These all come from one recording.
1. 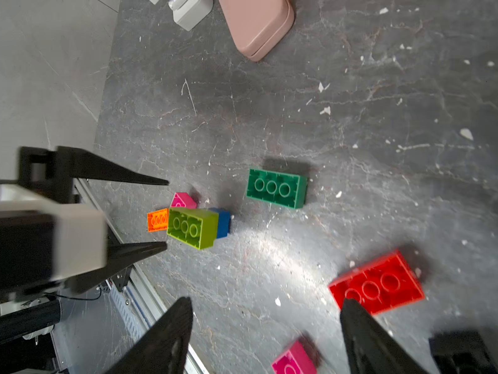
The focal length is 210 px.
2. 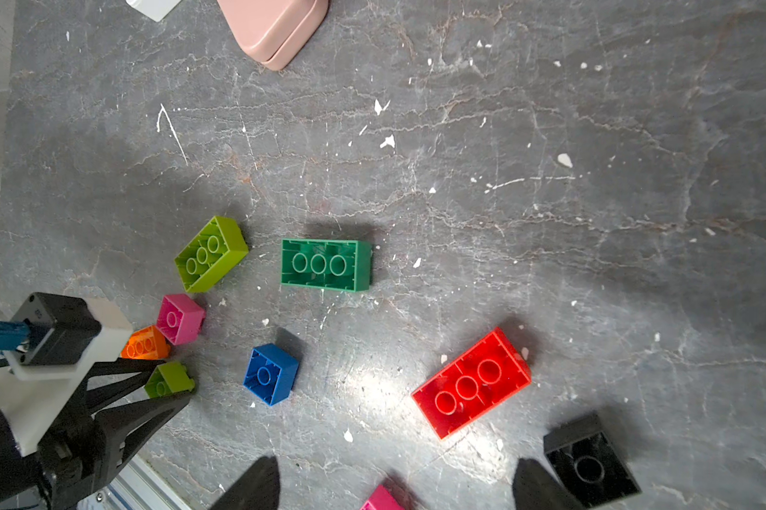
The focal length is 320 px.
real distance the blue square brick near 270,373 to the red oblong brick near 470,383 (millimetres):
154
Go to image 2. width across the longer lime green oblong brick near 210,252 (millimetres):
41
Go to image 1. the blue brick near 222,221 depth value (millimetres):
273
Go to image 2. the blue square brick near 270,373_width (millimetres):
41
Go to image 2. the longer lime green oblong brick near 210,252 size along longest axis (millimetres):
72
